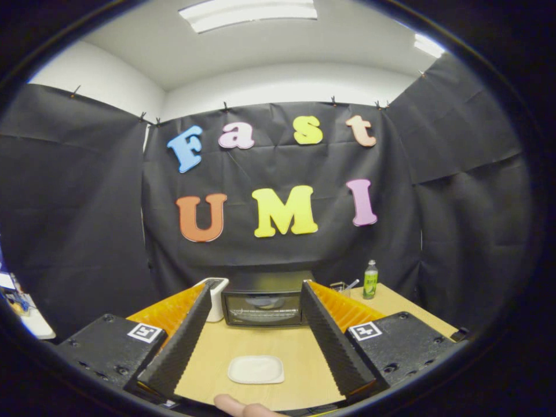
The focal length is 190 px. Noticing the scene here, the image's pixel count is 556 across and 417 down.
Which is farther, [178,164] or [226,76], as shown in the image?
[226,76]

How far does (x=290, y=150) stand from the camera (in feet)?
3.603

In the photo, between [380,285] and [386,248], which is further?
[386,248]

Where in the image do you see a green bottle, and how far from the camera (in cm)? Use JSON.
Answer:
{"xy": [370, 280], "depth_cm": 66.6}

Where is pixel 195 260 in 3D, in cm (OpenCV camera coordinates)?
(-45.6, 33.6, 93.4)

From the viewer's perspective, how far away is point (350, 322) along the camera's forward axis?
8.2cm

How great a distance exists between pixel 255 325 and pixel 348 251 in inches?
26.77

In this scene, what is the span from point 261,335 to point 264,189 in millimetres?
835

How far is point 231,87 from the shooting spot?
1.451 metres

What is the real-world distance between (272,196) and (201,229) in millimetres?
458

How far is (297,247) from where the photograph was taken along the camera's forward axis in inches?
38.30

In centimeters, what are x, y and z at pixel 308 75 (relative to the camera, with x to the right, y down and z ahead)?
(37.6, -158.8, 143.1)

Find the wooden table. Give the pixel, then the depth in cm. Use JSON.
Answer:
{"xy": [252, 346], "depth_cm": 39.2}

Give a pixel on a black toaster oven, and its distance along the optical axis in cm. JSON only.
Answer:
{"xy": [263, 300], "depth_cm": 51.2}

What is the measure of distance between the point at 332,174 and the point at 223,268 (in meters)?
0.877

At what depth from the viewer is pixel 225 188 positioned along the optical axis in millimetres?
1044

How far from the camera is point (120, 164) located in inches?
31.16

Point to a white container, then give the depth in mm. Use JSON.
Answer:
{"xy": [216, 298], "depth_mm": 549}

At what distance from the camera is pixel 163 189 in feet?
3.285

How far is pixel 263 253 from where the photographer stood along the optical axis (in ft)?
3.149

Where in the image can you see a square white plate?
(256, 369)
